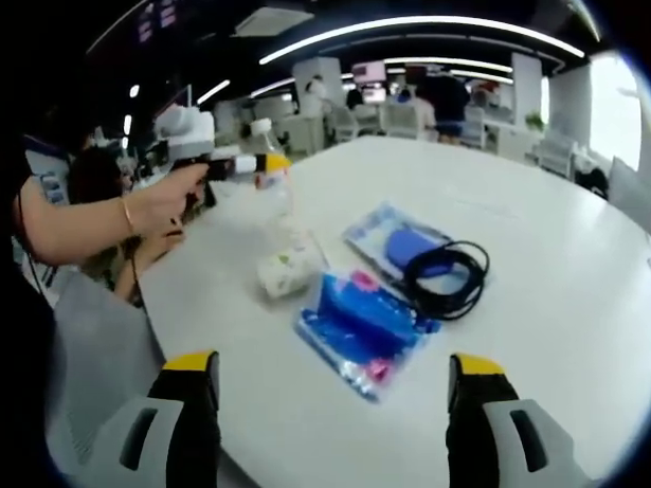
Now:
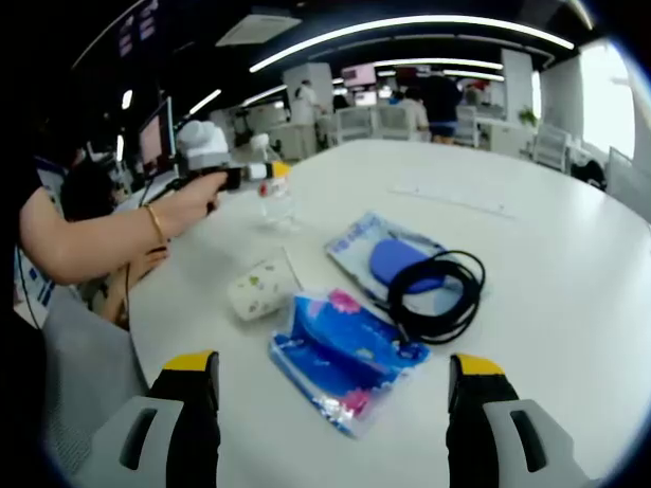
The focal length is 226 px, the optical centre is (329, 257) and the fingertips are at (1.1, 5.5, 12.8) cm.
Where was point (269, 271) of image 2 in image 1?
[298, 252]
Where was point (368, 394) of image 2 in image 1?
[390, 361]
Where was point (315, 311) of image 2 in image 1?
[340, 289]
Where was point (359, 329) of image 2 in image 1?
[378, 306]
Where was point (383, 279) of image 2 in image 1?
[399, 264]
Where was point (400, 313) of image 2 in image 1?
[416, 292]
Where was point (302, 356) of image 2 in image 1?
[326, 329]
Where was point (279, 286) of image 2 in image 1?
[308, 265]
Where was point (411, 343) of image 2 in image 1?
[425, 318]
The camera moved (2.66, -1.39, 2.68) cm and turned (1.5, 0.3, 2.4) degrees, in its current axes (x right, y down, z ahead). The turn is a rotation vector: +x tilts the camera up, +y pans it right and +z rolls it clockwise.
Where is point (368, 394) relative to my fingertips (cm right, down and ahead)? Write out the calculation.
Match in image 1: (390, 361)
Lens distortion: too large to triangulate
Estimated depth ~ 16.2 cm
Right of the camera ~ 3.3 cm
Down from the camera ~ 11.4 cm
Offset = (right, down, depth) - fingertips = (3.3, 11.4, 16.2) - (1.1, 5.5, 12.8) = (2.2, 5.9, 3.4) cm
Between the fingers? no
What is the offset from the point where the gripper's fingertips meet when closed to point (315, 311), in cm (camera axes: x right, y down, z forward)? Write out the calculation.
Match in image 1: (340, 289)
Lens distortion: small
Corrected for the turn = (340, 289) rotated by (-1.5, -0.3, -2.4) degrees = (340, 295)
Disparity in x = 340 - 315 = 25 px
Pixels from centre = 340 - 329 = 11 px
Depth = (focal length * move right - pixels from centre * move ahead) / disparity = (226 * 2.66 - 11 * 2.68) / 25 = (601.16 - 29.48) / 25 = 571.68 / 25 = 22.9 cm
Right of the camera = (x - centre x) * depth / focal length = (315 - 329) * 22.9 / 226 = -1.4 cm
Down from the camera = (y - centre y) * depth / focal length = (311 - 257) * 22.9 / 226 = 5.5 cm
Offset = (right, down, depth) - fingertips = (-1.4, 5.5, 22.9) - (1.1, 5.5, 12.8) = (-2.5, 0.0, 10.1) cm
Between the fingers? no
